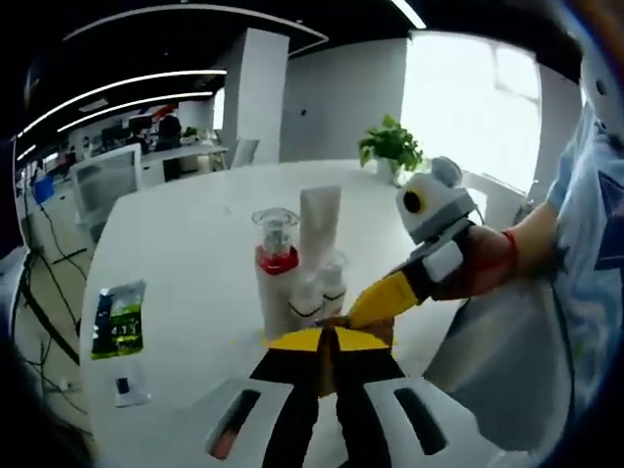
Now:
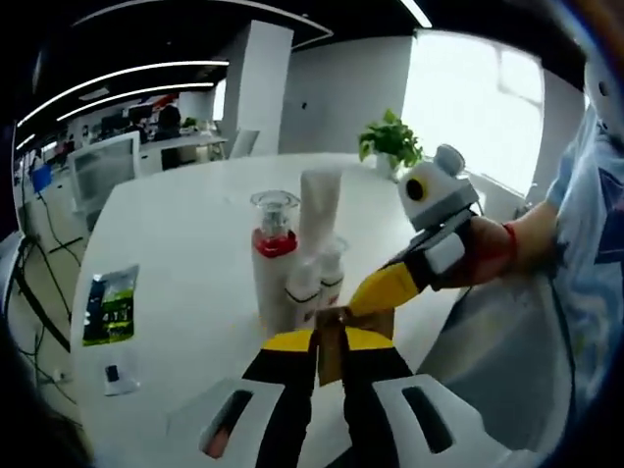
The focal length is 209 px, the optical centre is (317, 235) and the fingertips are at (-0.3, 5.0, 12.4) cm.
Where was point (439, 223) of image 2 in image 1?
[437, 234]
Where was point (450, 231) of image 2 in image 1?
[448, 239]
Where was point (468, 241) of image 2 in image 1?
[466, 250]
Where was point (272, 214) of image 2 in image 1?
[273, 232]
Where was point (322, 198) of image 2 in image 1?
[321, 216]
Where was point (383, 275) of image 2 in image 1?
[381, 284]
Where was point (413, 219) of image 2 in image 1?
[412, 232]
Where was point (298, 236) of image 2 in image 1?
[300, 253]
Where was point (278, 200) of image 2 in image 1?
[278, 218]
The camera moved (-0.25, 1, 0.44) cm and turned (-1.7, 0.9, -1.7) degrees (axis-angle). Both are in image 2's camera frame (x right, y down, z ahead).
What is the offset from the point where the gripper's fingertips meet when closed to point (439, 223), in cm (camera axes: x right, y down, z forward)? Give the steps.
In image 1: (437, 234)
Lens distortion: too large to triangulate
Estimated depth ≈ 18.5 cm
Right of the camera ≈ 12.3 cm
Down from the camera ≈ -1.2 cm
From the fingertips = (right, down, depth) - fingertips = (12.3, -1.2, 18.5) - (-0.3, 5.0, 12.4) = (12.6, -6.2, 6.1) cm
If I closed now, would that point be between the fingertips? no
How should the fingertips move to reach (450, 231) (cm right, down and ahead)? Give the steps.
In image 1: (448, 239)
Lens distortion: too large to triangulate
Estimated depth ≈ 13.8 cm
Right of the camera ≈ 10.3 cm
Down from the camera ≈ -0.3 cm
From the fingertips = (right, down, depth) - fingertips = (10.3, -0.3, 13.8) - (-0.3, 5.0, 12.4) = (10.6, -5.3, 1.4) cm
If I closed now, would that point be between the fingertips? no
